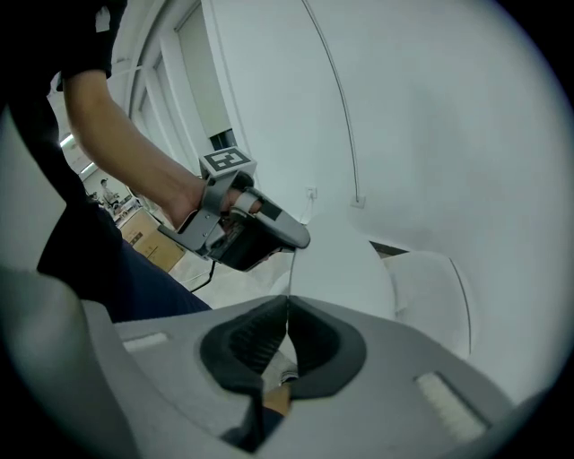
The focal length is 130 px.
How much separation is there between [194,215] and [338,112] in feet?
2.699

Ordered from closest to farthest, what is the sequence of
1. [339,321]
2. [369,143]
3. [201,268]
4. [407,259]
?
[339,321], [407,259], [369,143], [201,268]

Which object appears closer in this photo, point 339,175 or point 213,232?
point 213,232

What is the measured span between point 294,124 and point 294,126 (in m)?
0.017

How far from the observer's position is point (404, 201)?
672 millimetres

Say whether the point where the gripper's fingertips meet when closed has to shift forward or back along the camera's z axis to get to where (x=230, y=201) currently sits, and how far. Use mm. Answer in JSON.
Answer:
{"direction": "forward", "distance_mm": 52}

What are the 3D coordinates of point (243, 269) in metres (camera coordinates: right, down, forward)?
(-0.064, 0.059, 0.185)

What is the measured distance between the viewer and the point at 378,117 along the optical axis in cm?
48.5

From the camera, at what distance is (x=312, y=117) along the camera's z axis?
0.650 meters

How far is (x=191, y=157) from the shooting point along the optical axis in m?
1.793

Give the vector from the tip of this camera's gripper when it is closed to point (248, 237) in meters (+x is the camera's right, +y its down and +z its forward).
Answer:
(-0.047, -0.041, 0.075)

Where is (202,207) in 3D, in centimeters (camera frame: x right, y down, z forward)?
(-10.0, -2.4, 14.2)

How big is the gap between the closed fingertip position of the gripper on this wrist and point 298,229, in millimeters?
87

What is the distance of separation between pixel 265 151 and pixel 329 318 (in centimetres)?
112.4

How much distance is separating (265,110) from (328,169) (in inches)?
23.37

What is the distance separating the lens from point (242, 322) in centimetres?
6.4

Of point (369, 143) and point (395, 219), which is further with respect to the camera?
point (395, 219)

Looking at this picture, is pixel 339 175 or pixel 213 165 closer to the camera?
pixel 213 165

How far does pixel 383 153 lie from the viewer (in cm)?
58.6

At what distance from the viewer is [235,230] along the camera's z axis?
176mm

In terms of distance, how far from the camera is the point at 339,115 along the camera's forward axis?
57.2 cm

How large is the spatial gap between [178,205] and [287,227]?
140mm

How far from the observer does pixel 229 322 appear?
0.062 metres

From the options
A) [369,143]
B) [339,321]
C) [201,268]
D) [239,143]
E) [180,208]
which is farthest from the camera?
[201,268]

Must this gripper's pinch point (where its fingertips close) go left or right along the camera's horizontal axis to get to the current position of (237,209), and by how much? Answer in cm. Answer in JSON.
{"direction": "left", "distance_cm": 5.5}

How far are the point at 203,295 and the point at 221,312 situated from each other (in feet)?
3.938

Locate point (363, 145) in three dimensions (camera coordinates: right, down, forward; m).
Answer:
(0.412, -0.451, 0.617)
